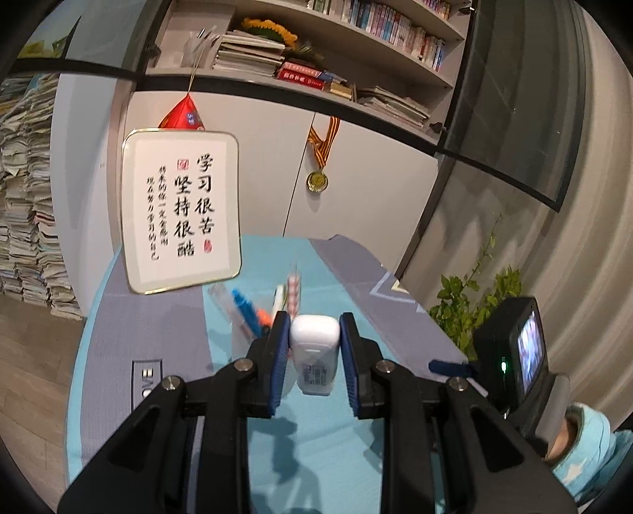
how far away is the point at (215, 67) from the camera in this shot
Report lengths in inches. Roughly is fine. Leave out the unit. 18
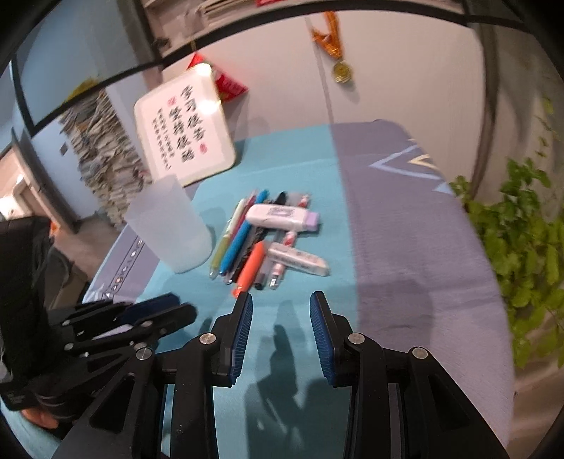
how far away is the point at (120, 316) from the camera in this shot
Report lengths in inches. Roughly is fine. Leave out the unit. 5
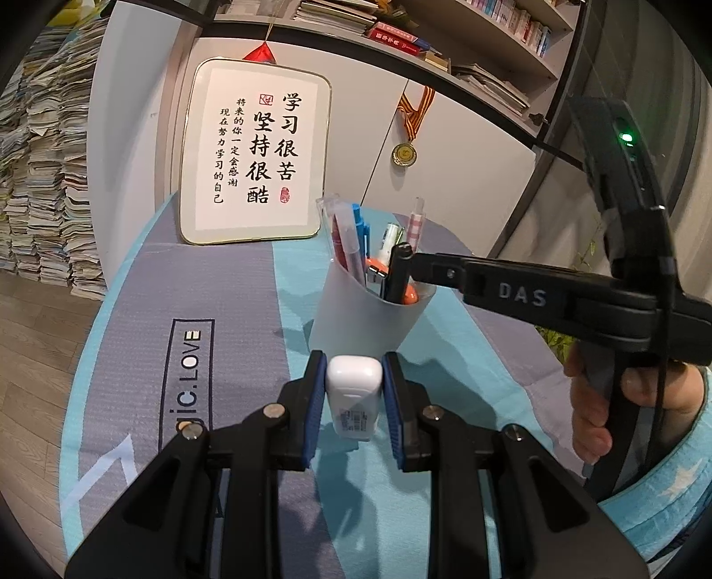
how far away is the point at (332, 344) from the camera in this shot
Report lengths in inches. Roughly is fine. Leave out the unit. 8
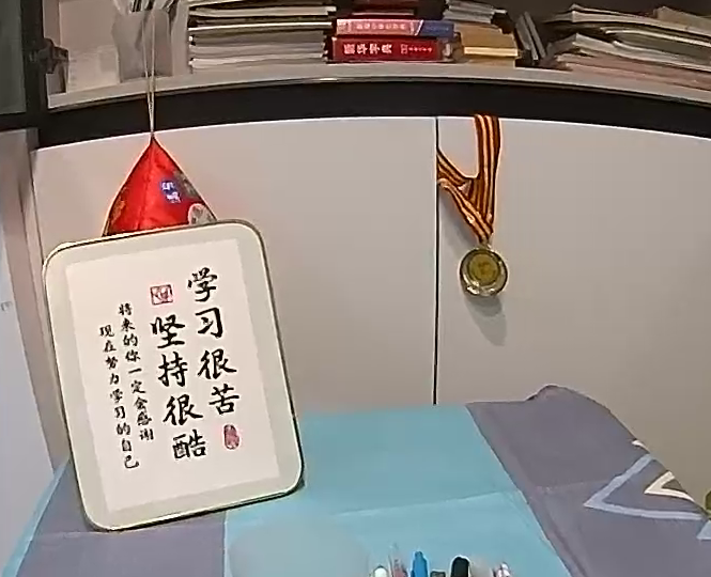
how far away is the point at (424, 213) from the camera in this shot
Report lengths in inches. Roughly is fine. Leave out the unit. 33
